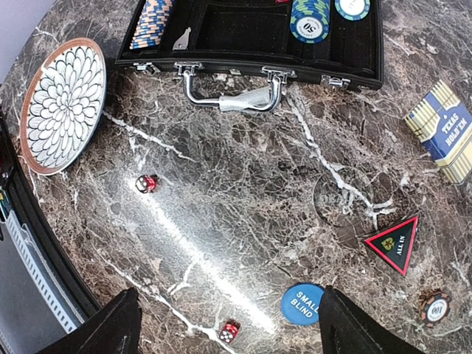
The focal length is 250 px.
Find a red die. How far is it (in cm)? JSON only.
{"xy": [147, 183], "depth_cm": 26.6}
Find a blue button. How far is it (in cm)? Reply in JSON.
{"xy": [301, 304], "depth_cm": 22.7}
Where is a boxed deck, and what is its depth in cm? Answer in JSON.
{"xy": [443, 128], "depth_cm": 18.3}
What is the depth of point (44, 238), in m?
0.329
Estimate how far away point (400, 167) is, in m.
0.213
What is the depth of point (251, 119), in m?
0.254
